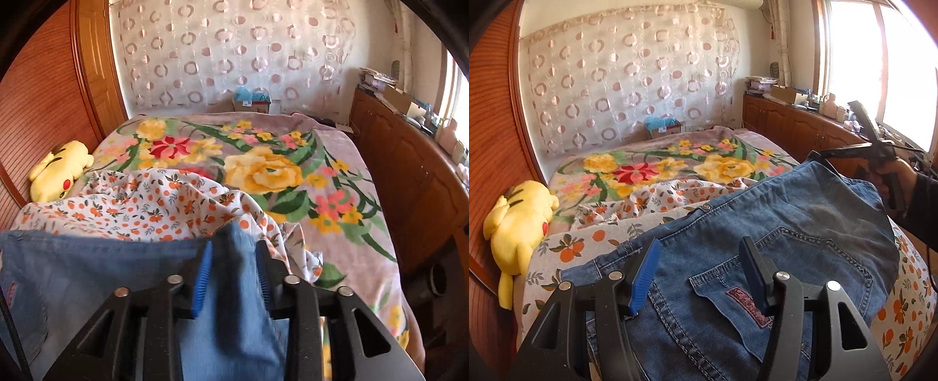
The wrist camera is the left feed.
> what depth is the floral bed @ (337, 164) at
It's 27.0 in away.
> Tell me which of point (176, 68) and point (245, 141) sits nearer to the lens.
It looks like point (245, 141) is nearer.
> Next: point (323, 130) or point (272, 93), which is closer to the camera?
Point (323, 130), it seems.
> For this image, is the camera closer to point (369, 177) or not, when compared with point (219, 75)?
yes
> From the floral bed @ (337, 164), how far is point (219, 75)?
The distance is about 50.6 in.
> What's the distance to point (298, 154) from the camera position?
28.5 in, roughly.
